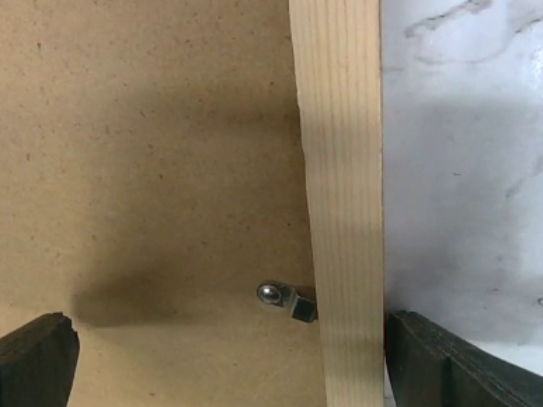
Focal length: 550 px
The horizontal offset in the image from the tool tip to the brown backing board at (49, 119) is 1.7 inches left.
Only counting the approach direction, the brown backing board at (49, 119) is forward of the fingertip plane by 1.1 inches.
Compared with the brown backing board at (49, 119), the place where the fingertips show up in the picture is lower.
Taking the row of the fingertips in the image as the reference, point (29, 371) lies below it.
